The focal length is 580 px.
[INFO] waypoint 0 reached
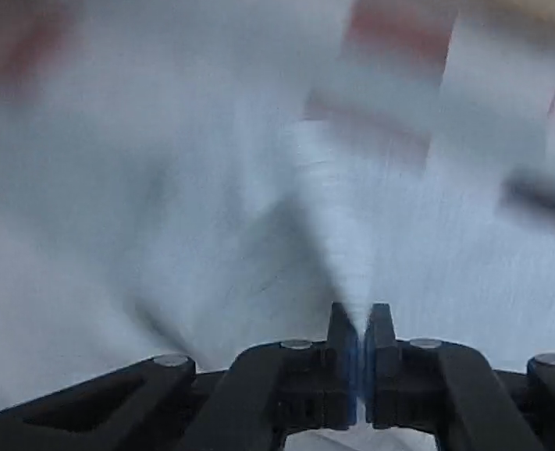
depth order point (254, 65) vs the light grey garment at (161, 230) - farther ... Point (254, 65)
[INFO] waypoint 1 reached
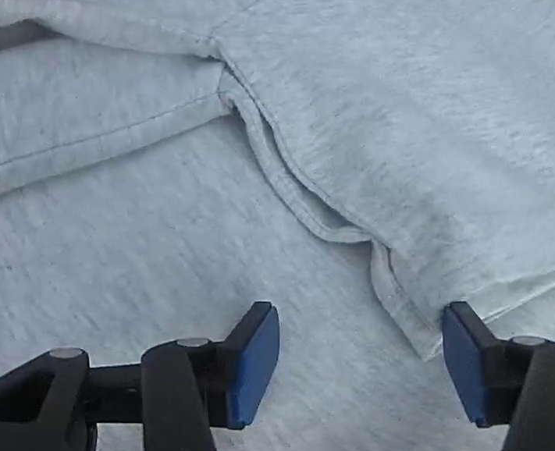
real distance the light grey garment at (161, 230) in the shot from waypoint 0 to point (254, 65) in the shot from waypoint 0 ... 4.4 inches
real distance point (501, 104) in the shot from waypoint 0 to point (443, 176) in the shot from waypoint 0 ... 3.1 inches
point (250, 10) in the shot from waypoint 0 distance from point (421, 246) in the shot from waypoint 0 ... 6.8 inches
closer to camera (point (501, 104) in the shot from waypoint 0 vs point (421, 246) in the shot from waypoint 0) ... Point (421, 246) in the shot from waypoint 0
